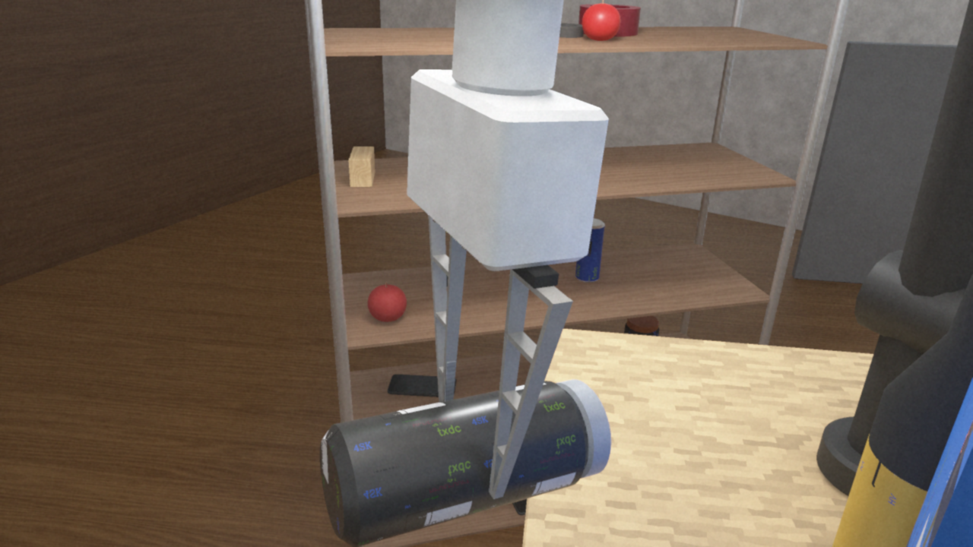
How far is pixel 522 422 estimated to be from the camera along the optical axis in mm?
307

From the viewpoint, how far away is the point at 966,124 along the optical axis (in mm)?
481

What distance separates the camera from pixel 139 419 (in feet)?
6.12

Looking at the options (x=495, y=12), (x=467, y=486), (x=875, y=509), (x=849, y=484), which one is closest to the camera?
(x=495, y=12)

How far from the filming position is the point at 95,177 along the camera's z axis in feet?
9.06

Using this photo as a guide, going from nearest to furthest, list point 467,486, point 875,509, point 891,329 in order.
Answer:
point 467,486 < point 875,509 < point 891,329

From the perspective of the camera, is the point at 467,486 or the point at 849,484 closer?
the point at 467,486

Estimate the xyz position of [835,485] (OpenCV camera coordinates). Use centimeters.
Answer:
(31.8, 19.3, 62.6)

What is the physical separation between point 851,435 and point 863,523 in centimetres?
19.3

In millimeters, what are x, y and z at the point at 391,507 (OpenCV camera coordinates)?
(-44, 110, 321)

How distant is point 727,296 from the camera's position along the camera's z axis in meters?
1.46

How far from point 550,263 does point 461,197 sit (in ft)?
0.15

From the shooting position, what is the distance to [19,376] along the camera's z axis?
2.03 meters

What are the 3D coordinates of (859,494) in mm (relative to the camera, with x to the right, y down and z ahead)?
(251, 149, 463)

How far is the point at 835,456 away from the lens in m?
0.62

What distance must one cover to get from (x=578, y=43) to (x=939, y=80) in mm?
1873

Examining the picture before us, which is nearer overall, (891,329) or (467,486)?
(467,486)

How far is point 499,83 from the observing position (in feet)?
0.88

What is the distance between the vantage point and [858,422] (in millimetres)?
620

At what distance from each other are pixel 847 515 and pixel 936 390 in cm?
12.2

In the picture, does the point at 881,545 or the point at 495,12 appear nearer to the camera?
the point at 495,12

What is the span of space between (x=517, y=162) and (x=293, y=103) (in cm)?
358.2

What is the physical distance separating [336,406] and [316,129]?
34.60 inches
